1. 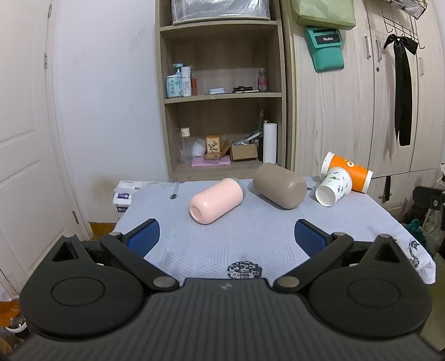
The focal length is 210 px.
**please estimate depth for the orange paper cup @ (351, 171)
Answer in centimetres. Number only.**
46.1

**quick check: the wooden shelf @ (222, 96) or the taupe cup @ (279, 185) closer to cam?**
taupe cup

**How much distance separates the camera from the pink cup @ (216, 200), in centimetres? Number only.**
39.4

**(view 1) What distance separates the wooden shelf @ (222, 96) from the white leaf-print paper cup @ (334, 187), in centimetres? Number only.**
54.9

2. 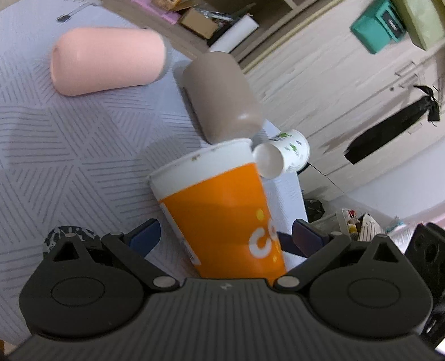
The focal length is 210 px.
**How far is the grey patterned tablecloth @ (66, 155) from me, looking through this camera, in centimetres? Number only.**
12.4

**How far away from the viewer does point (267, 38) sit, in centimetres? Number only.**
51.6

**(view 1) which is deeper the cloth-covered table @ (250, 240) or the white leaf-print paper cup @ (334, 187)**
white leaf-print paper cup

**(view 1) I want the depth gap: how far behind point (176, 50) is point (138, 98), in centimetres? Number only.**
17.1

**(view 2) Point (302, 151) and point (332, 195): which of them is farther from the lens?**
point (332, 195)

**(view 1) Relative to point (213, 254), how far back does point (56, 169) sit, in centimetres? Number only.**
74.0

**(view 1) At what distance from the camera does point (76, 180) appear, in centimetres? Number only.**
125.5

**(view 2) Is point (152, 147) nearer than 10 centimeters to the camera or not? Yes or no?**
no

